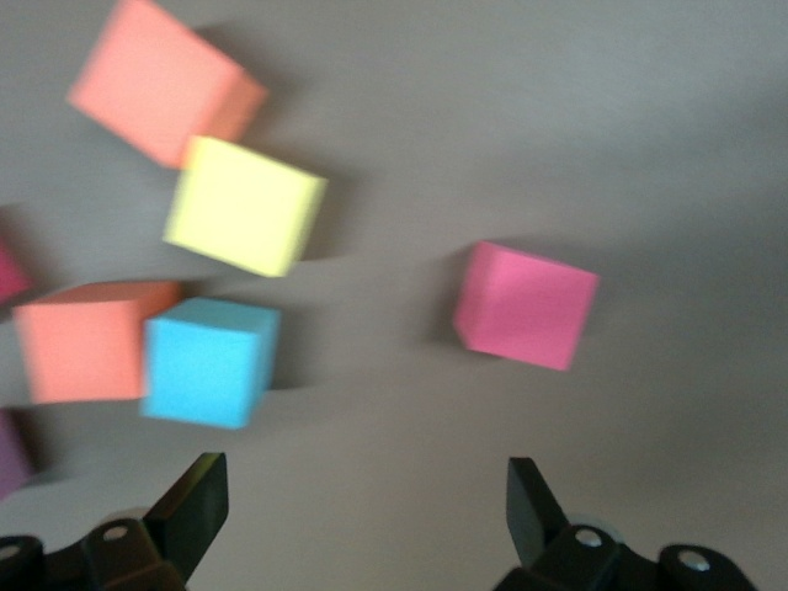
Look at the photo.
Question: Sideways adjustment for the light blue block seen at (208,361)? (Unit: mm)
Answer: 100 mm left

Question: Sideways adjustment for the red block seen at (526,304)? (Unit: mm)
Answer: 84 mm right

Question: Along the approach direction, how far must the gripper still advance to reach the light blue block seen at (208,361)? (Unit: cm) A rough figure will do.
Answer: 11 cm

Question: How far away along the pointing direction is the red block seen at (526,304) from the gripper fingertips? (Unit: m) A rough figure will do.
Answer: 0.12 m

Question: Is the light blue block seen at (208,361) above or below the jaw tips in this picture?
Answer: above

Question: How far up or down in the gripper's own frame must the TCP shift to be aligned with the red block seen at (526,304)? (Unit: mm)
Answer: 50 mm up

